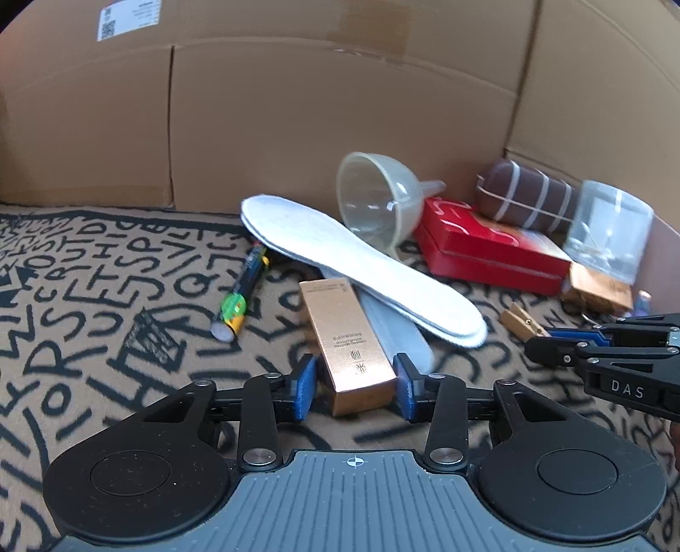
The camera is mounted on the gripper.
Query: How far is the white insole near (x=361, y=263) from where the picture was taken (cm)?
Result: 23.8 cm
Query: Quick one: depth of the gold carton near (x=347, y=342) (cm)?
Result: 14.4 cm
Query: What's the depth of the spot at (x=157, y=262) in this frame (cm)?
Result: 22.4 cm
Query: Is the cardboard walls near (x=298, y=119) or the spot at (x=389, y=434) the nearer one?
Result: the spot at (x=389, y=434)
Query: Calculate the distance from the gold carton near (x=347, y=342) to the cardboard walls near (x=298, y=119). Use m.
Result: 0.218 m
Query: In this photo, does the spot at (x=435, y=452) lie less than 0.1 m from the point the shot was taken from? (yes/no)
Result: yes
